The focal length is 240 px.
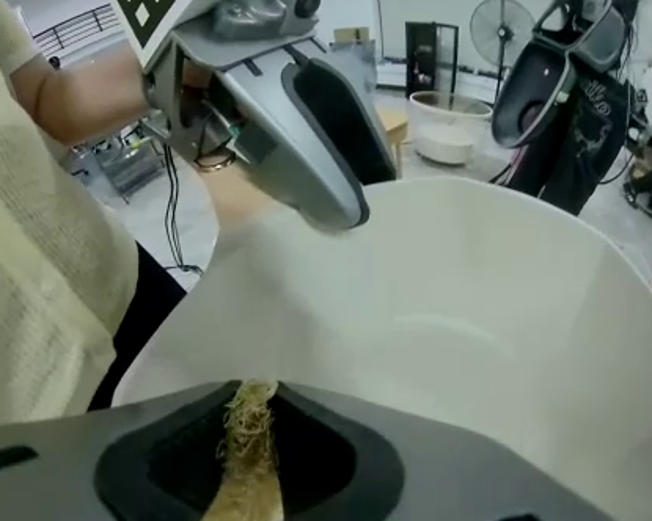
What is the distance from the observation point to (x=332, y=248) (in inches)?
6.04

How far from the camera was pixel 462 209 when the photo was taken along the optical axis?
0.517 ft

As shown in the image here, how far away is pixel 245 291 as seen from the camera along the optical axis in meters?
0.129

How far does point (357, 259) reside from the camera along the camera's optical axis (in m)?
0.161

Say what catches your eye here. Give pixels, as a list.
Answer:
- scrubber [236,502]

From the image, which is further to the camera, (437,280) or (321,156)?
(437,280)

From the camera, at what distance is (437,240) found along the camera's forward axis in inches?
6.55

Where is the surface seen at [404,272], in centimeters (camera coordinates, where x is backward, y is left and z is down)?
(-17.1, -5.6, 0.8)

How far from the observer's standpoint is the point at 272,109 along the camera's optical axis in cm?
9.9

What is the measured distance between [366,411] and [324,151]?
0.385 feet

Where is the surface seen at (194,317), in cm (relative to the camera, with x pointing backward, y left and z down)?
(-10.7, 6.7, 3.0)

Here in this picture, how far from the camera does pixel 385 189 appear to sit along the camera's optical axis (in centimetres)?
14.8

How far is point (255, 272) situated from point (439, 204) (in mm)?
127

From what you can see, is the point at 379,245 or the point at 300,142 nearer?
the point at 300,142

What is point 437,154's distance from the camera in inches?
72.17

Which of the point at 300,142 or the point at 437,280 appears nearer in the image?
the point at 300,142

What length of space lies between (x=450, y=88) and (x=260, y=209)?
4.050 metres

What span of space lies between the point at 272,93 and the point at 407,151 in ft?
7.428
